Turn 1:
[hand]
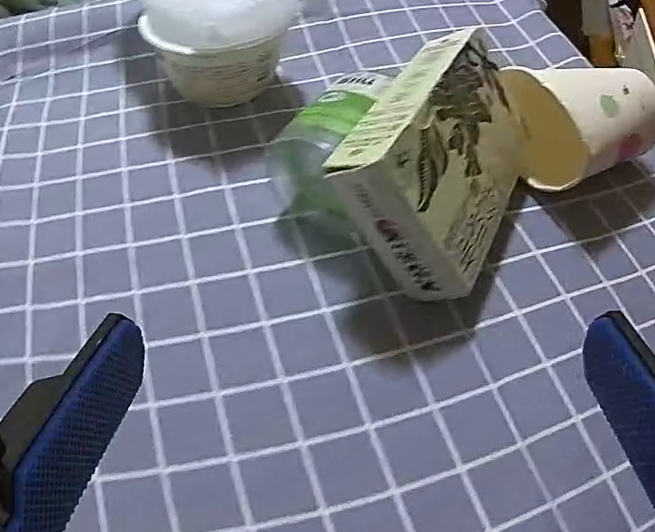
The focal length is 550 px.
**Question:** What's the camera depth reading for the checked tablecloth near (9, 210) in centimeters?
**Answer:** Roughly 26.1 cm.

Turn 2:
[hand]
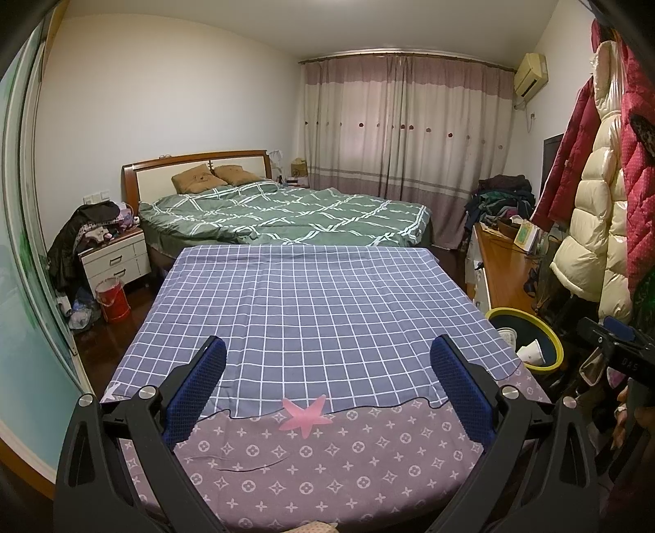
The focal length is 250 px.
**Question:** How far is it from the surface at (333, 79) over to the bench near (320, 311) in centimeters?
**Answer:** Somewhere around 372.6 cm.

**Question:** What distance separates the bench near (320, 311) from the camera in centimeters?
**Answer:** Looks like 42.4 cm.

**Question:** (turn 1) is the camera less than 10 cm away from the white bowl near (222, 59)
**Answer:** Nope

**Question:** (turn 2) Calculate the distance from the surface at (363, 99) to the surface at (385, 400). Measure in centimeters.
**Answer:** About 356.4 cm.

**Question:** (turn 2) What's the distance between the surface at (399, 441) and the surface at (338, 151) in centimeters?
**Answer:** Roughly 355.7 cm.

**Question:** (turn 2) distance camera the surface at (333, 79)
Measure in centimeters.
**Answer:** Approximately 286.3 cm.

